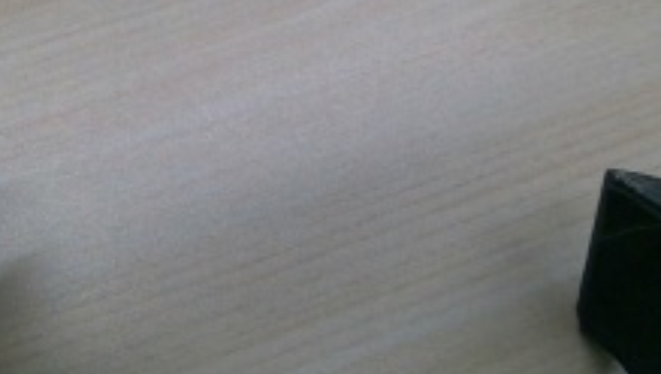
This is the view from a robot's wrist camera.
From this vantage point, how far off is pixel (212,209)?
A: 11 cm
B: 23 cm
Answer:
A
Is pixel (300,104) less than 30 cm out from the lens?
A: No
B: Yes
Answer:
B
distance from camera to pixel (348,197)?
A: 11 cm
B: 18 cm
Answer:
A
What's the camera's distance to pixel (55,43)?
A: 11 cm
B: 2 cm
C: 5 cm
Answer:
A
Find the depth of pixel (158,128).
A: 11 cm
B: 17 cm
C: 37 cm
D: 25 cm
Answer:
A
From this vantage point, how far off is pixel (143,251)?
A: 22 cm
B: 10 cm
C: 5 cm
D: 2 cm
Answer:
B
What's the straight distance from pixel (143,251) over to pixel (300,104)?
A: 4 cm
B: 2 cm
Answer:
A
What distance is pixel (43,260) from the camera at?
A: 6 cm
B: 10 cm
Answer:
B
